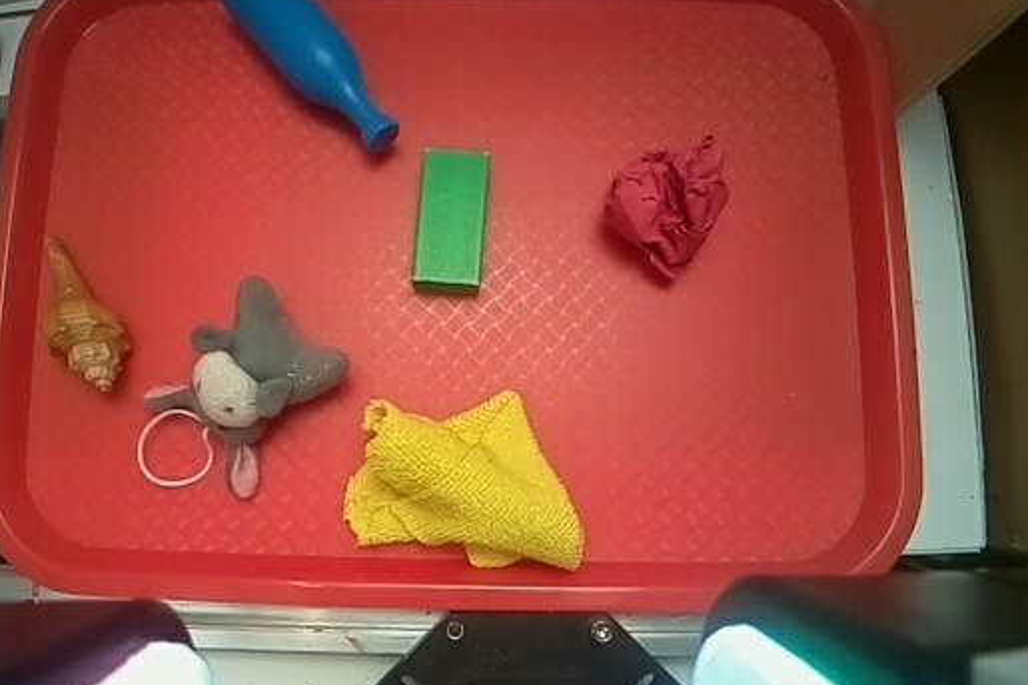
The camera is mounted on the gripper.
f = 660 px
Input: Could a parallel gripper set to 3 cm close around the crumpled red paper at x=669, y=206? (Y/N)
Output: N.
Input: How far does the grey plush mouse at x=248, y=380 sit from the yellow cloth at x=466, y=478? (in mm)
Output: Approximately 95 mm.
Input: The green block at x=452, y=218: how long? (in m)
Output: Approximately 0.063 m.
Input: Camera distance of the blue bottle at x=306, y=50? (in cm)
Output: Approximately 28.5 cm.
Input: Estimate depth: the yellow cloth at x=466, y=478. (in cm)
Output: Approximately 25.0 cm.
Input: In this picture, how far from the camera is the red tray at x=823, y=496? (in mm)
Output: Approximately 285 mm.
